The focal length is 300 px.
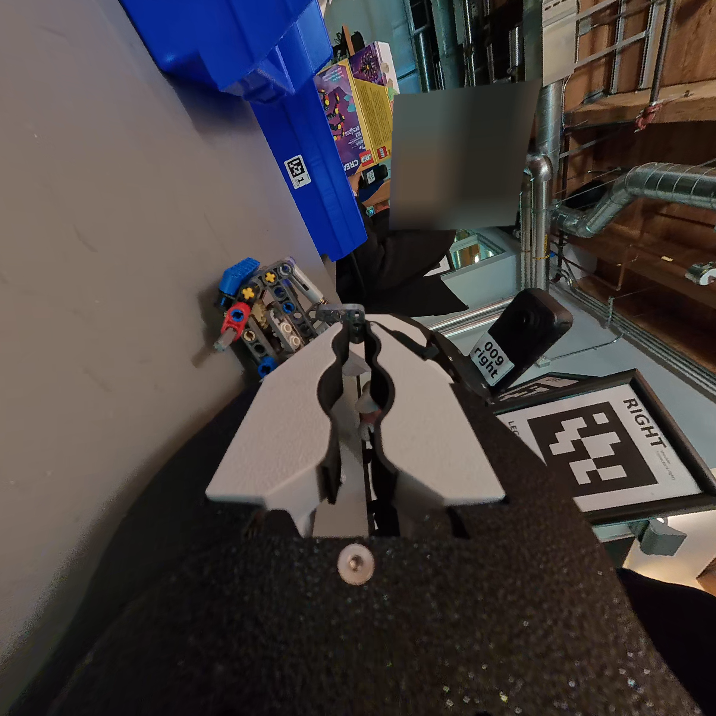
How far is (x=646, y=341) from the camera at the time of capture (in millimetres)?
2796

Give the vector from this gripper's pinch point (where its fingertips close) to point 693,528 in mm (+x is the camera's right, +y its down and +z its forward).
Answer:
(2761, 1416, 2320)

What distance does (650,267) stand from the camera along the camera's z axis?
2.610 meters

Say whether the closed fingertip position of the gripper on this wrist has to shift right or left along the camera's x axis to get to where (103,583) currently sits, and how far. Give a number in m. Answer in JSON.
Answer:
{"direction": "left", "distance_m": 0.043}

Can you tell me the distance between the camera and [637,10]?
2.475 m

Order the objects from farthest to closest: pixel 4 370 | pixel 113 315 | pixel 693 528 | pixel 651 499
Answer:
pixel 693 528, pixel 651 499, pixel 113 315, pixel 4 370

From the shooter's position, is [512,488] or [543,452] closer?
[512,488]

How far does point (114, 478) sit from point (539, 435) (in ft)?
2.240

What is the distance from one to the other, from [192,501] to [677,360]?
370.6 cm

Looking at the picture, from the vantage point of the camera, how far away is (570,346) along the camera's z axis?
3244 mm

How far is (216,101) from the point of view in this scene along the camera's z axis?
237mm

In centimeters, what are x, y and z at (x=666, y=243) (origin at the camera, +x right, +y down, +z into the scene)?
(292.8, -108.8, 285.0)

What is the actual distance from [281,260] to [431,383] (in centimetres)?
9.3

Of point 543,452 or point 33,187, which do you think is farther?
point 543,452

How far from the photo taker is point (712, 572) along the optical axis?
10.663 ft

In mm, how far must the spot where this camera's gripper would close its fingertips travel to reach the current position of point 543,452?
595

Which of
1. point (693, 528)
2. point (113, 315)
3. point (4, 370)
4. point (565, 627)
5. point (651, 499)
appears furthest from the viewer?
point (693, 528)

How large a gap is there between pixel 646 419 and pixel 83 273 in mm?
774

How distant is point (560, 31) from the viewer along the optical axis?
2452mm

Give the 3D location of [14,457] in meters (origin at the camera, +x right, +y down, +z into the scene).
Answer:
(-0.069, 0.020, 0.061)

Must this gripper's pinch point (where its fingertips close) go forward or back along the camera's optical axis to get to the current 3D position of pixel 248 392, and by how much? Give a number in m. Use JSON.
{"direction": "back", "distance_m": 0.060}

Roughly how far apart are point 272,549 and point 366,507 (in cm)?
23.7

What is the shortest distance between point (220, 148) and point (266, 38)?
0.261ft

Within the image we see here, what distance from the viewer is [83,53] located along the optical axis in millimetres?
116

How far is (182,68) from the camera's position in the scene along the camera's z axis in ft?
0.558

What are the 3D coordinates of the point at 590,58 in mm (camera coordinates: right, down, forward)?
(2063, -2659, 2669)

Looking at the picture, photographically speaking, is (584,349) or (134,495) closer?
(134,495)
